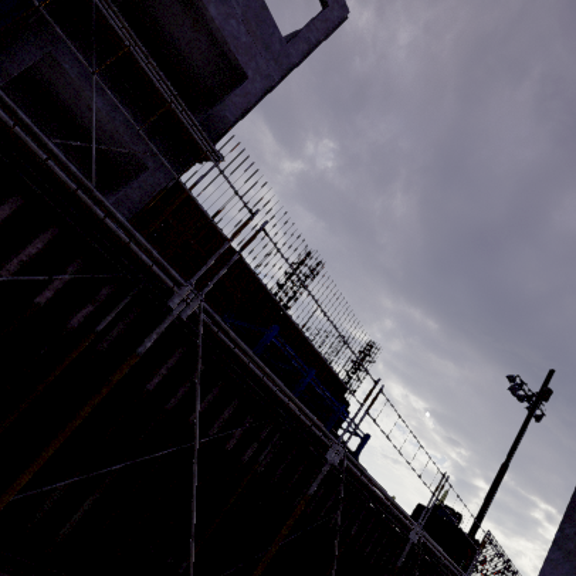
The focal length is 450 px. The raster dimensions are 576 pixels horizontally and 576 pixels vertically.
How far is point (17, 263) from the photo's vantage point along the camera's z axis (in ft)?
19.9

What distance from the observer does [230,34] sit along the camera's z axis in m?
13.0

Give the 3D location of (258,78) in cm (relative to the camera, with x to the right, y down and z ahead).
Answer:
(-73, -584, 1369)

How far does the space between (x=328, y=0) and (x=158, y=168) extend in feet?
25.9

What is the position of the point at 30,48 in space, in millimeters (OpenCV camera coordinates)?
(-5169, -4783, 10377)

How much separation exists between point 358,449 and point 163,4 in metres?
14.4

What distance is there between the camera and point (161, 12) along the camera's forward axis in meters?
14.7

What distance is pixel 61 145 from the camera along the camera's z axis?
14.5 m

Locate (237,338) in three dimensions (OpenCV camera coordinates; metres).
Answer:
(-0.65, 0.72, 6.21)

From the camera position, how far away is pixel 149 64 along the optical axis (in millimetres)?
10160

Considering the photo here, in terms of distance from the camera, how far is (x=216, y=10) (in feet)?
41.8

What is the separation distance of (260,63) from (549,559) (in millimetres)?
13524

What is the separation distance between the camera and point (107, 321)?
6650mm

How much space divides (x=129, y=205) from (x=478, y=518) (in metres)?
18.5

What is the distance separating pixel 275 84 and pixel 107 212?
10.4 m

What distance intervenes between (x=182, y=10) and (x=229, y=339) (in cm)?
1144

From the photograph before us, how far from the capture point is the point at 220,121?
13095 millimetres

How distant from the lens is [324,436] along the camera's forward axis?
8.06 meters
